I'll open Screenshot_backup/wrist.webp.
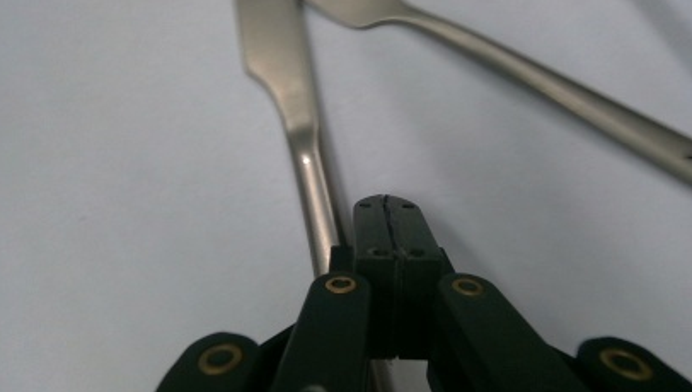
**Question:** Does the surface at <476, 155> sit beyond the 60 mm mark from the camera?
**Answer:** yes

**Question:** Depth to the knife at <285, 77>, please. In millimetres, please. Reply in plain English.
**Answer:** The camera is separated from the knife at <285, 77> by 115 mm.

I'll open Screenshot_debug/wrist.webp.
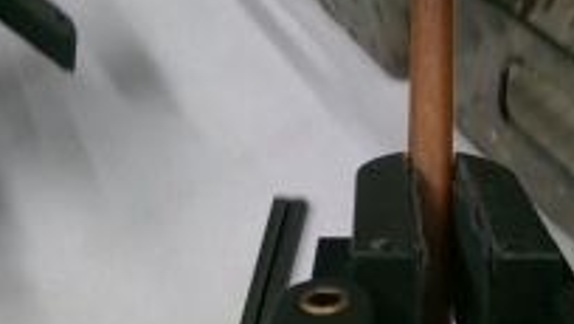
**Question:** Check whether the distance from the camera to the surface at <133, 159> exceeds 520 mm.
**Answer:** no

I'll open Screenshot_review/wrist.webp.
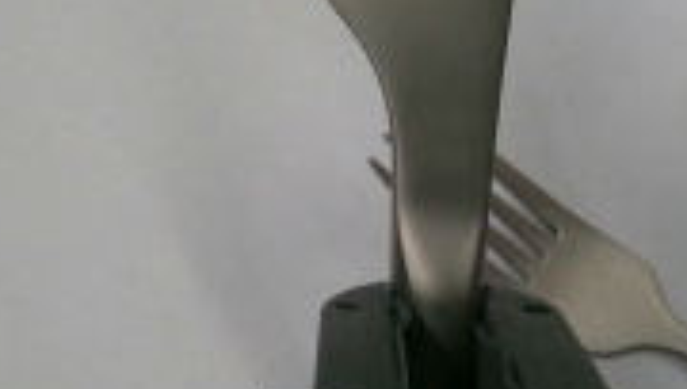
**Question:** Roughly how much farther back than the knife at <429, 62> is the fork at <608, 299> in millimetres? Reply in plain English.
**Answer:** Depth-wise, the fork at <608, 299> exceeds the knife at <429, 62> by 69 mm.

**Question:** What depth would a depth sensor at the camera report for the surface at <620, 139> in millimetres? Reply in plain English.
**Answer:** The distance between the camera and the surface at <620, 139> comes out to 170 mm.

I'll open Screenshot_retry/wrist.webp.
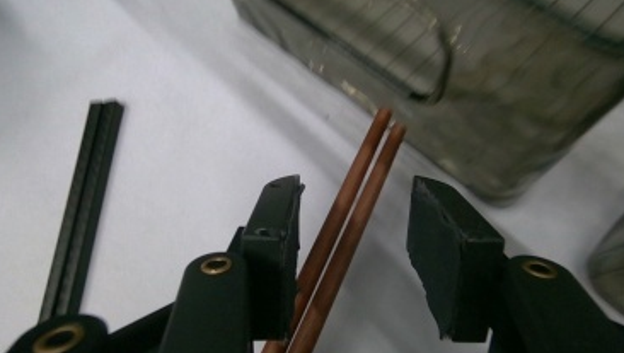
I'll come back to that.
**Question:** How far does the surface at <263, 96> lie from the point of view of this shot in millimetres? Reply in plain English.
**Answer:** The surface at <263, 96> sits 157 mm from the camera.

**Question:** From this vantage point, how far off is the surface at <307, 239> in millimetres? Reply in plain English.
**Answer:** The photo places the surface at <307, 239> at a depth of 125 mm.

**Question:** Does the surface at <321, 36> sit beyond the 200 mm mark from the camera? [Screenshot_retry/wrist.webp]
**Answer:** no

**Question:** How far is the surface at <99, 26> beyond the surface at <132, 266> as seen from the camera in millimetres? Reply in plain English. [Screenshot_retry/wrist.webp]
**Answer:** Along the depth axis, the surface at <99, 26> lies beyond the surface at <132, 266> by 57 mm.

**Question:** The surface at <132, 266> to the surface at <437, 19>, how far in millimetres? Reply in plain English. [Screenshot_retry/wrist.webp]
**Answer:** The 3D distance between the surface at <132, 266> and the surface at <437, 19> comes to 128 mm.

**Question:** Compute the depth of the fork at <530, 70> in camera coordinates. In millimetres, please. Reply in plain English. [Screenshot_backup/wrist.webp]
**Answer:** The distance between the camera and the fork at <530, 70> comes out to 110 mm.

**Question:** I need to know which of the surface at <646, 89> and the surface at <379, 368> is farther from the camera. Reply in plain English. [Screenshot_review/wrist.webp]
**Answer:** Of the surface at <646, 89> and the surface at <379, 368>, the one with the larger depth is the surface at <646, 89>.

